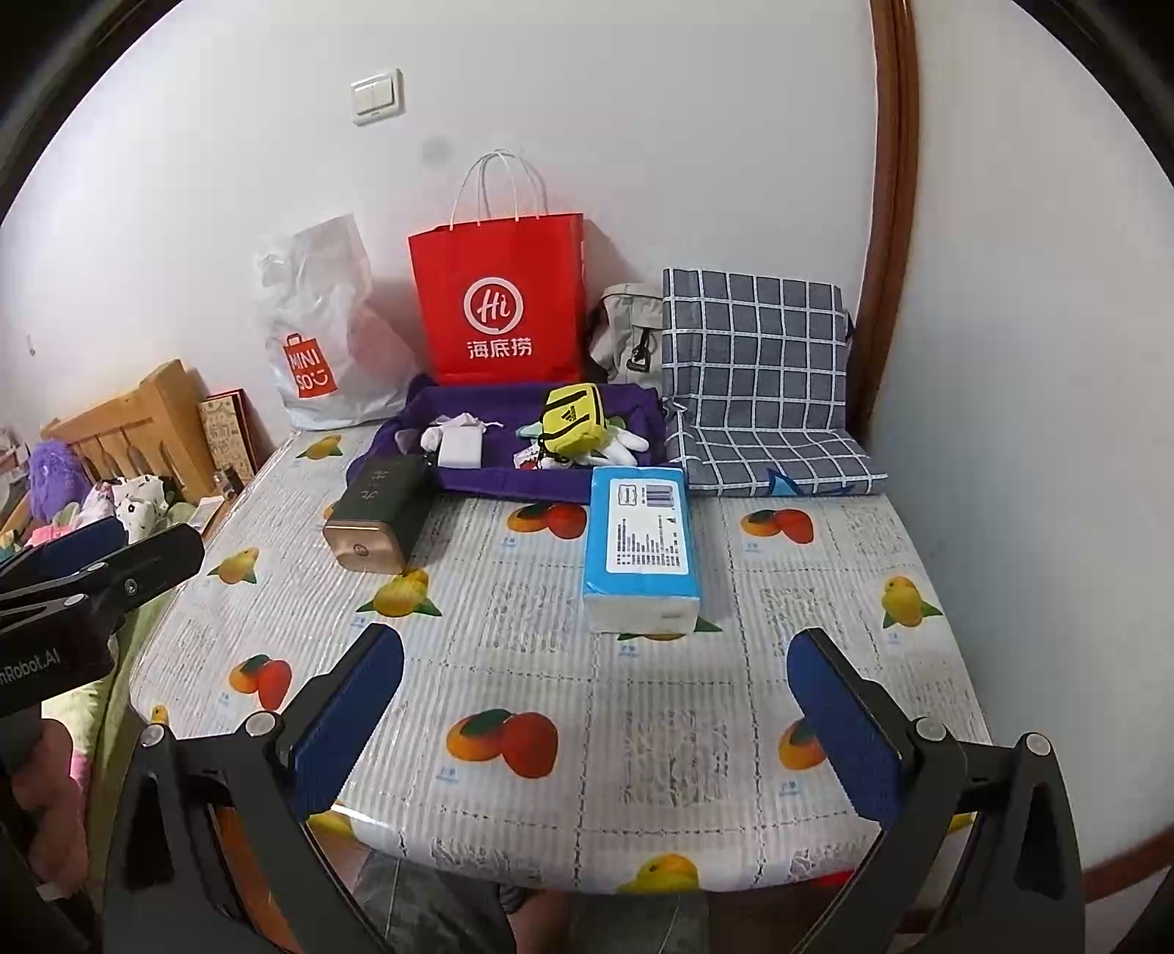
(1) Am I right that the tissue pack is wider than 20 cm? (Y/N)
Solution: N
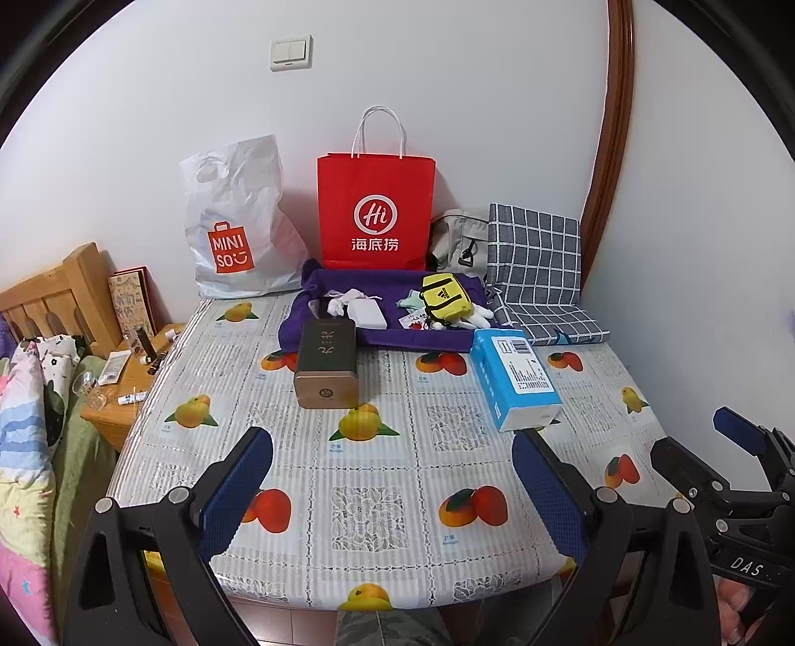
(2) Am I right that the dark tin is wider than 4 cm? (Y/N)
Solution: Y
